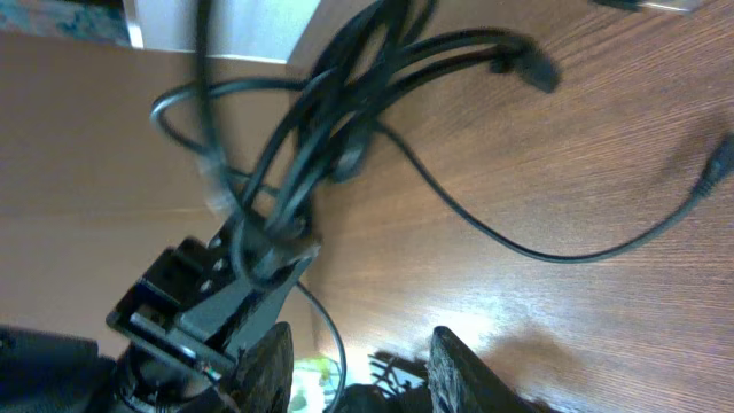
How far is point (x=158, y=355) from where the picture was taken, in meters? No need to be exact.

0.20 m or so.

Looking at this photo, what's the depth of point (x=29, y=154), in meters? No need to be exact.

The depth is 0.78 m.

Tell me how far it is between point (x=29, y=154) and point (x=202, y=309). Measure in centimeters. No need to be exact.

approx 87 cm

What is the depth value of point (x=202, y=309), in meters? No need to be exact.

Point (x=202, y=309) sits about 0.19 m away.

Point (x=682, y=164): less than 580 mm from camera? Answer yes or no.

yes

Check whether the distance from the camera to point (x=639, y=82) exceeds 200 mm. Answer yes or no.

yes

